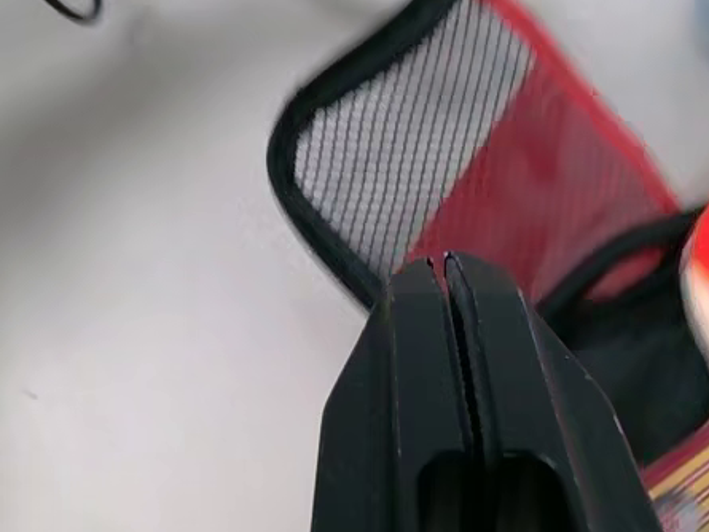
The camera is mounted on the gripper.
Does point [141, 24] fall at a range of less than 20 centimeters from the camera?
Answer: no
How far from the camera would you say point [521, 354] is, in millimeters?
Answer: 69 millimeters
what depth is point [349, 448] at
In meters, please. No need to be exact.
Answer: 0.06 meters
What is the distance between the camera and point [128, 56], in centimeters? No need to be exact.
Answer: 33 centimeters
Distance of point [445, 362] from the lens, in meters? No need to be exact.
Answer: 0.07 meters
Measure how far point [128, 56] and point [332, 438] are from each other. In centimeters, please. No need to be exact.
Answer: 31 centimeters
